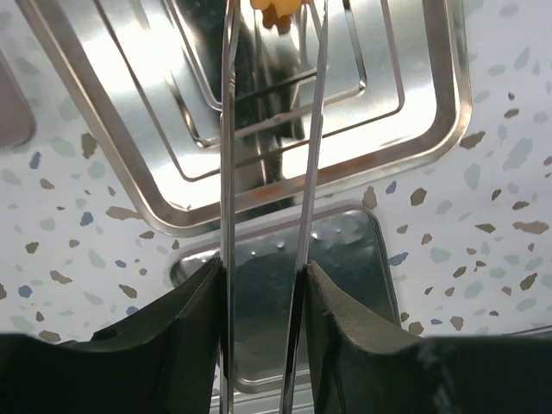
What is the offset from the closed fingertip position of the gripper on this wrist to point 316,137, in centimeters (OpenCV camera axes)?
(3.5, -7.8, 10.3)

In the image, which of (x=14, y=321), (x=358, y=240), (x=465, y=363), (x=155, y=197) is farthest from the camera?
(x=14, y=321)

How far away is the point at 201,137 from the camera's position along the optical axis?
25.1 cm

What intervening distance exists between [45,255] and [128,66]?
0.187 metres

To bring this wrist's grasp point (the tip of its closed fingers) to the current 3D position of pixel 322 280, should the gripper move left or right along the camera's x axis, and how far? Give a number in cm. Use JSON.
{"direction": "right", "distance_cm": 2.2}

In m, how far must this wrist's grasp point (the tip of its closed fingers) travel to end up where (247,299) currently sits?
0.180

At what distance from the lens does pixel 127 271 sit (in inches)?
11.96

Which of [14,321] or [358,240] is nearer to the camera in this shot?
[358,240]

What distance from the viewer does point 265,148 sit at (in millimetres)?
255

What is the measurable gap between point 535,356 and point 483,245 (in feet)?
0.991

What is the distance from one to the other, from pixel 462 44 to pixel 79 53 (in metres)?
0.253

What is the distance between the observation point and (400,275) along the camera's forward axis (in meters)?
0.306

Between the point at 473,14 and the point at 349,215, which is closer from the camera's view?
the point at 473,14

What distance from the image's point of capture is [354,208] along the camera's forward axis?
0.274 metres

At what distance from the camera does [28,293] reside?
31.5cm

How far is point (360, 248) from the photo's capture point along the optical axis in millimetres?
292

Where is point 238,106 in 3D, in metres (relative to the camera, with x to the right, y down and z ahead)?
(-0.031, -0.074, 0.242)

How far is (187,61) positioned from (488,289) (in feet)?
1.066

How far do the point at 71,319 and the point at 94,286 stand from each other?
0.173 feet

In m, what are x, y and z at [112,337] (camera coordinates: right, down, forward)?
(-0.035, 0.027, 0.069)

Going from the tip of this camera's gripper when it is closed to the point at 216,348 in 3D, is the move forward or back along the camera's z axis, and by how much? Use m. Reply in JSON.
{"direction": "back", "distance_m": 0.025}

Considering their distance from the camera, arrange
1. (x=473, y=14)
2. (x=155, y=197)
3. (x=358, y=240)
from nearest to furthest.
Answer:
(x=473, y=14) < (x=155, y=197) < (x=358, y=240)

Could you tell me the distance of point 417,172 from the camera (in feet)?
0.866

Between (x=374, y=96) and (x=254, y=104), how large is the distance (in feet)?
0.281

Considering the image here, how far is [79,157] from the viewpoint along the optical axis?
0.846 feet

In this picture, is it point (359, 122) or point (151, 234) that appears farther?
point (151, 234)

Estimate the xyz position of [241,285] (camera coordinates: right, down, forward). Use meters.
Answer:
(-0.036, 0.070, 0.309)
